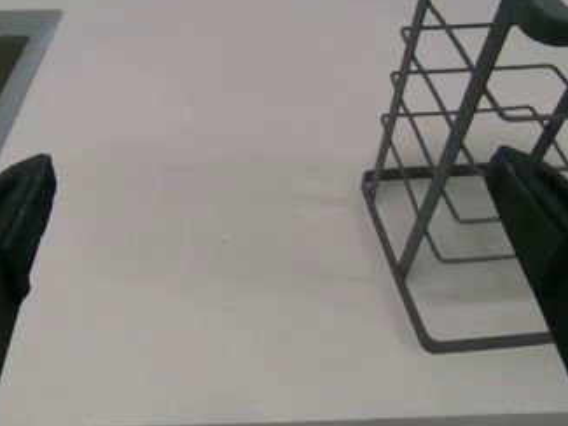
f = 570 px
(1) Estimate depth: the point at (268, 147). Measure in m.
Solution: roughly 0.421 m
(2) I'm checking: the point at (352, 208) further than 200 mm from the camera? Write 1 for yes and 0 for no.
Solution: 1
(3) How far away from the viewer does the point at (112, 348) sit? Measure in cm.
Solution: roughly 31.1 cm
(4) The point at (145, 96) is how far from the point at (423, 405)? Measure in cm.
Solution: roughly 29.8 cm
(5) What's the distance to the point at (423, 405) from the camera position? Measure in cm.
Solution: roughly 30.9 cm
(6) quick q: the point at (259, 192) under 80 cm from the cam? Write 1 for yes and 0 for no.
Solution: 1
